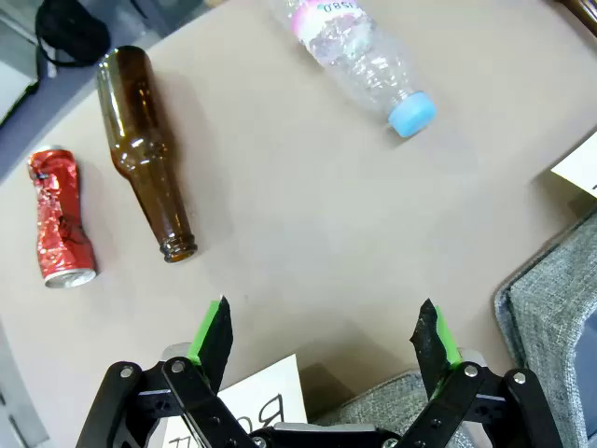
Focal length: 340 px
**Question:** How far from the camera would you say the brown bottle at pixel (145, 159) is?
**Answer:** 222 millimeters

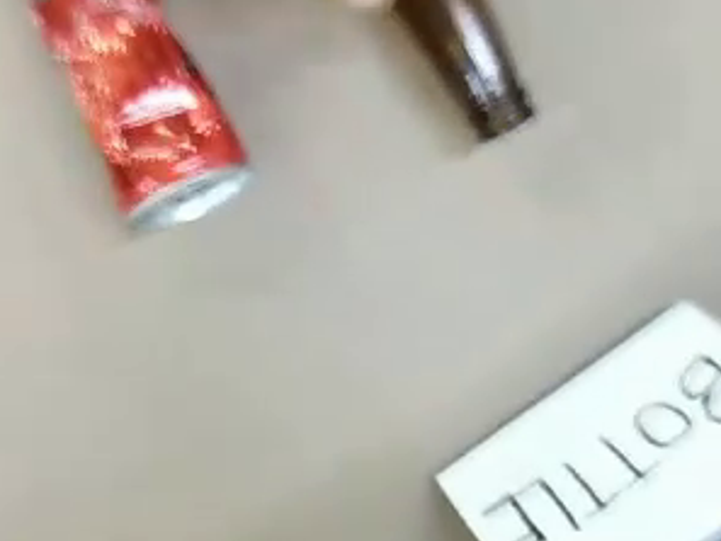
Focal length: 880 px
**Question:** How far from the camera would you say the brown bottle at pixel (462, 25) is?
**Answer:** 322 millimeters

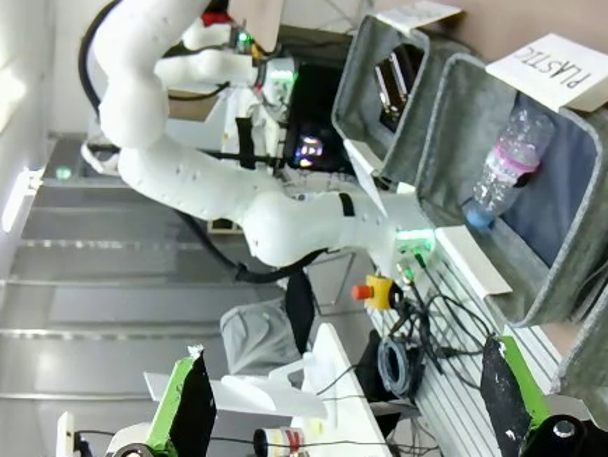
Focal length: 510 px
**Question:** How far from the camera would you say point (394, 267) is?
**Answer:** 1094 millimeters

